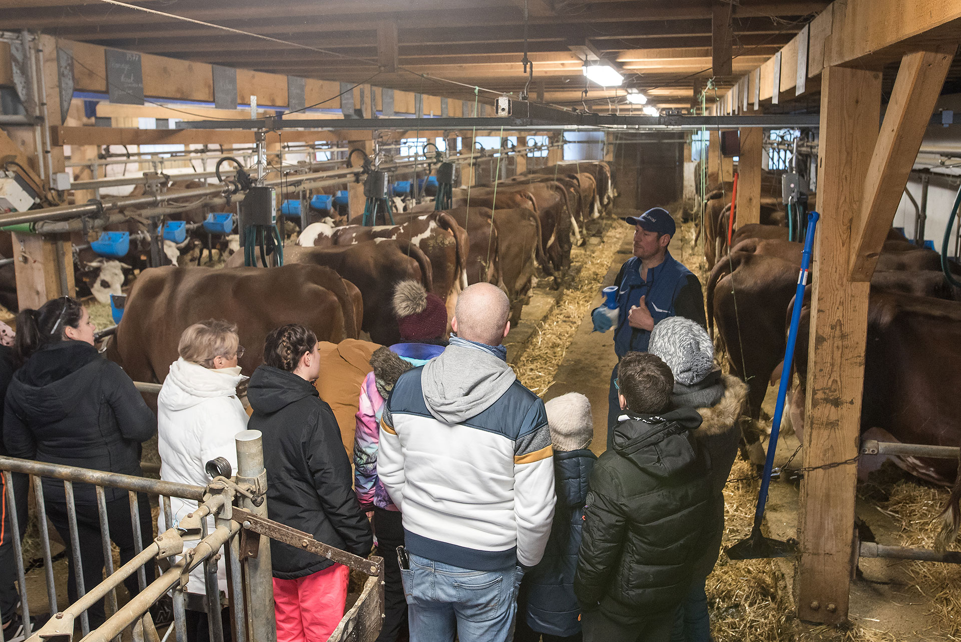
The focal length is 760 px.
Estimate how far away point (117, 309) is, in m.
6.031
